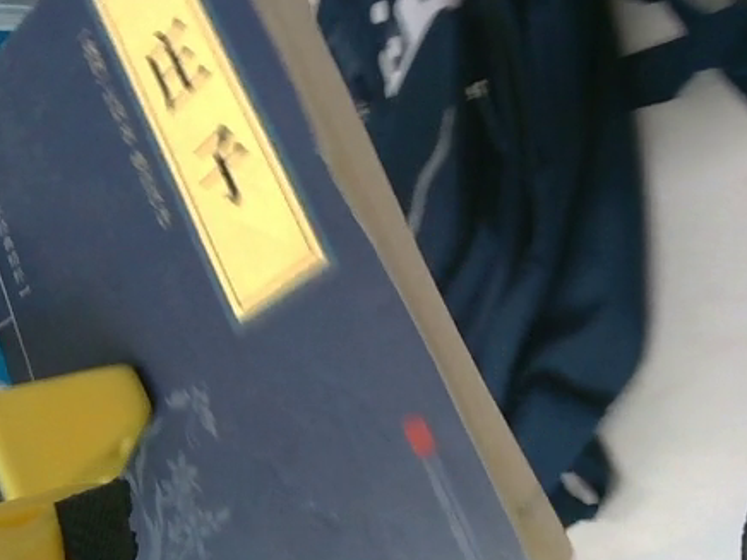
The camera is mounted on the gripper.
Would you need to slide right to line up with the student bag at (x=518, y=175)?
Yep

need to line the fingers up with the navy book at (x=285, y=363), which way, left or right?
Left

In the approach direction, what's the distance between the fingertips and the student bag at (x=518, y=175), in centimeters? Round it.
~23 centimeters

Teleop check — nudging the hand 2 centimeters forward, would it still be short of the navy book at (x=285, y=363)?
Yep

